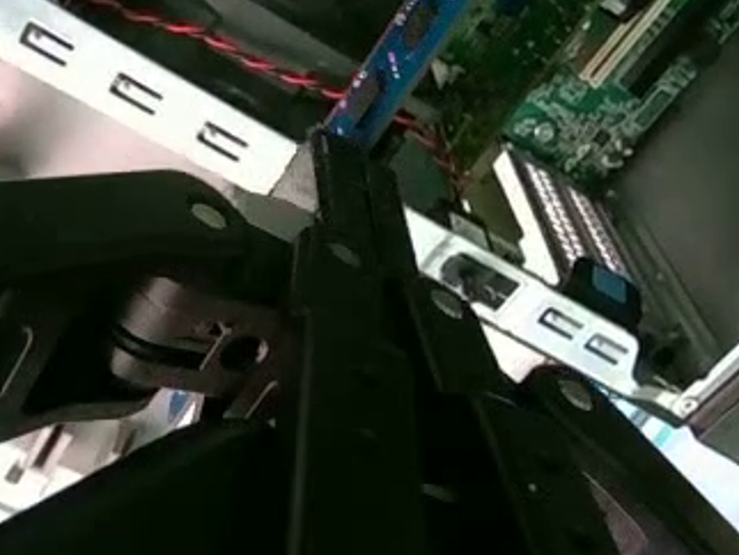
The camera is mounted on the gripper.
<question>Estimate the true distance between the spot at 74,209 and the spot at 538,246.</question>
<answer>0.224 metres</answer>
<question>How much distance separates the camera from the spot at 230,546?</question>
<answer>0.075 metres</answer>
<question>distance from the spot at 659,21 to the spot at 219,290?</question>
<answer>0.297 metres</answer>
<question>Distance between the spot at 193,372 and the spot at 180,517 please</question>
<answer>0.035 metres</answer>
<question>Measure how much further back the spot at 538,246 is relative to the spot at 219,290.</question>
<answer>0.196 metres</answer>
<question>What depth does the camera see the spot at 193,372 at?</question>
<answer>0.109 metres</answer>
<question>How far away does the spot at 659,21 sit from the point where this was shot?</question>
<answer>0.356 metres</answer>
